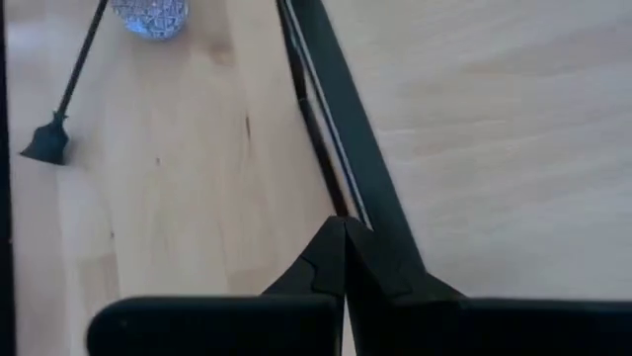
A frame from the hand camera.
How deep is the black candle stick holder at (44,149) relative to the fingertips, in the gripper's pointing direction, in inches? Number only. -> 6.7
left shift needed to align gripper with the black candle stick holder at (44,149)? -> yes
